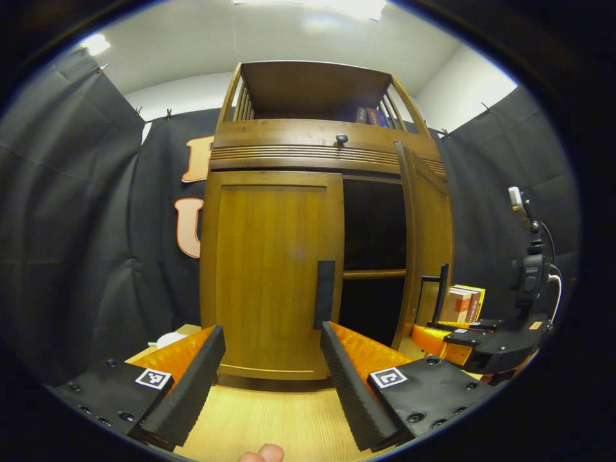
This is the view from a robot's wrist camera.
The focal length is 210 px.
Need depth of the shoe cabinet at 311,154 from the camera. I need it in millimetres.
393 millimetres.

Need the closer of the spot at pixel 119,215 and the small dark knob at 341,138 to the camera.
The small dark knob at 341,138.

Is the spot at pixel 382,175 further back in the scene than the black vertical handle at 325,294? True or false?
True.

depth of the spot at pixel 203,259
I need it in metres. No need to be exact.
0.34 metres.

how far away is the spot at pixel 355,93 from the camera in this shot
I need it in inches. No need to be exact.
25 inches.

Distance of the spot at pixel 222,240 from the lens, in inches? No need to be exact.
14 inches.

